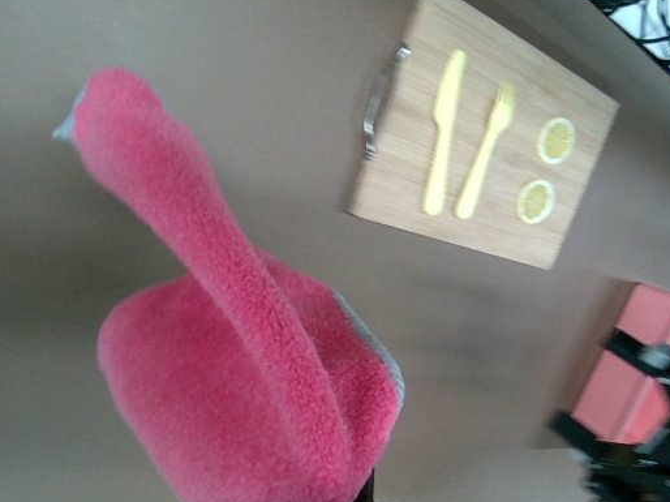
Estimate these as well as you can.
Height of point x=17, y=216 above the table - 0.0 cm
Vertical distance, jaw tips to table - 36.4 cm
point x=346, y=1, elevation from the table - 1.6 cm
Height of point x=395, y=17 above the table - 1.8 cm
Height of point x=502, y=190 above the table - 2.1 cm
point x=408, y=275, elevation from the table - 1.5 cm
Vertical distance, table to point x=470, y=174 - 2.5 cm
